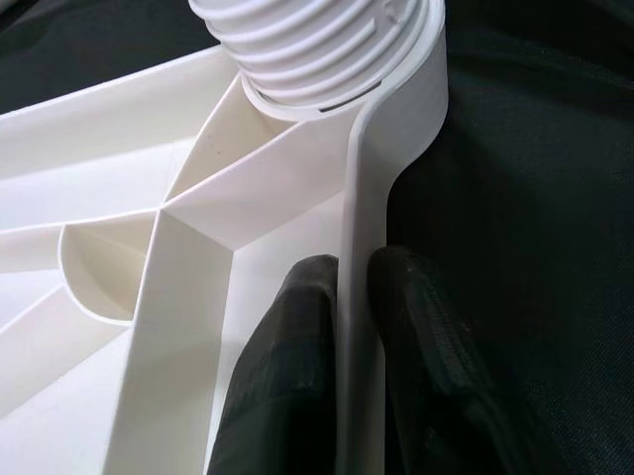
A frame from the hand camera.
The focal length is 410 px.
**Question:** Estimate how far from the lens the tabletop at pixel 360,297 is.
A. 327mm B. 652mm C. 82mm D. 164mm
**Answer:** C

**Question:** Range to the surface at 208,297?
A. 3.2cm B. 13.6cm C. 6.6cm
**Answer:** B

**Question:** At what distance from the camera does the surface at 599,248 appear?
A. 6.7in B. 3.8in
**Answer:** B

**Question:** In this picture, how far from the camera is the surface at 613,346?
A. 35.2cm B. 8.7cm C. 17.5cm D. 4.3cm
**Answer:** B

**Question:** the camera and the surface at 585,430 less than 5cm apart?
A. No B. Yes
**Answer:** A

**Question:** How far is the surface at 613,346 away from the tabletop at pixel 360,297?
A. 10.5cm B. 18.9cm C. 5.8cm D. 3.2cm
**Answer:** C

